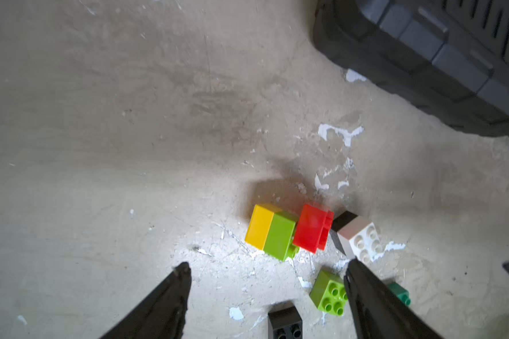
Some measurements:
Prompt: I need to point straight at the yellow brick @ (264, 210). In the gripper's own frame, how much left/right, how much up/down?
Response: Left by 0.7 centimeters / down by 2.1 centimeters

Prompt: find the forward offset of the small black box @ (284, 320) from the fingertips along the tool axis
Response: 4.5 centimeters

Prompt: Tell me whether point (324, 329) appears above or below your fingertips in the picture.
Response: Below

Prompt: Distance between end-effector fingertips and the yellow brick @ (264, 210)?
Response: 7.3 centimeters

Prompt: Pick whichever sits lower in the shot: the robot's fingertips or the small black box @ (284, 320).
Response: The small black box @ (284, 320)

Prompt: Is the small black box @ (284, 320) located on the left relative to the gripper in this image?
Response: No

